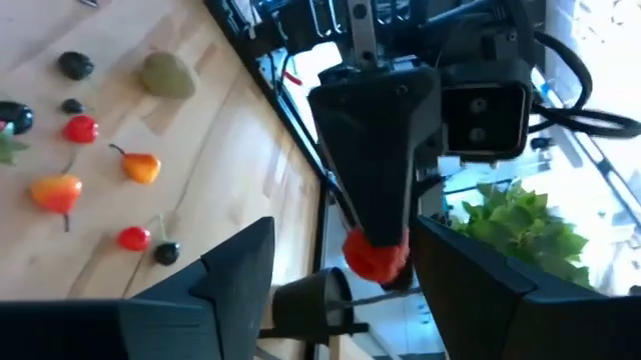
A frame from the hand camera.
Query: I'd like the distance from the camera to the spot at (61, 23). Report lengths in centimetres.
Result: 30.2 centimetres
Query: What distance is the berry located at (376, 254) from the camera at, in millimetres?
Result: 115 millimetres
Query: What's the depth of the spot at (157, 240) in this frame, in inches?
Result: 13.5 inches
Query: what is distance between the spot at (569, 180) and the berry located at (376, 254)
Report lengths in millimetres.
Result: 4701 millimetres
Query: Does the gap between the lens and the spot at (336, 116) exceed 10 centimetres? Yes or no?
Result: yes
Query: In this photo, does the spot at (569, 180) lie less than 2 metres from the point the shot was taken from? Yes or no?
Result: no
